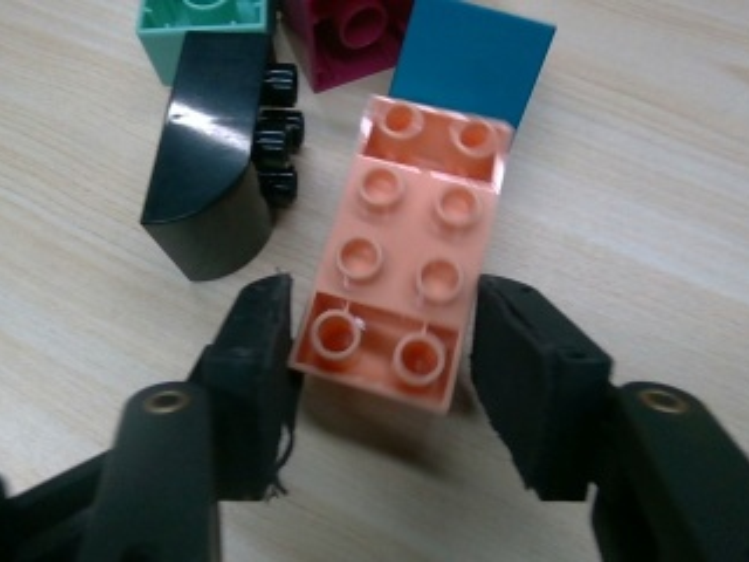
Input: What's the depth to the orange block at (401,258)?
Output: It's about 4 in away.
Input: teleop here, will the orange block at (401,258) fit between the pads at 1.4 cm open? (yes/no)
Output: No.
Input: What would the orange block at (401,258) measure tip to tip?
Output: I'd say 2 in.
